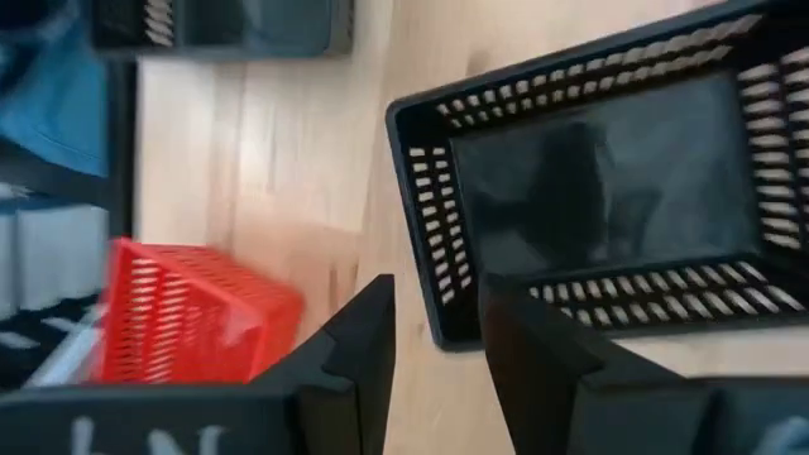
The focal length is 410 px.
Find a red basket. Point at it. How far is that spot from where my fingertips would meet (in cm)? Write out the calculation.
Where the fingertips would meet: pixel (444, 298), depth ≈ 10.9 cm
Red basket: pixel (204, 320), depth ≈ 28.0 cm
Forward = object depth − fingertip depth = 28.0 − 10.9 = 17.1 cm
Right of the fingertips ≈ -14.8 cm
Down from the fingertips ≈ 4.5 cm
Total distance = √(forward² + right² + down²) = √(17.1² + (-14.8)² + 4.5²) = 23.1 cm
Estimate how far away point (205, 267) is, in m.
0.248
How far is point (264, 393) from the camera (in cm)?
3.4
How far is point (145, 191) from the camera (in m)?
0.295
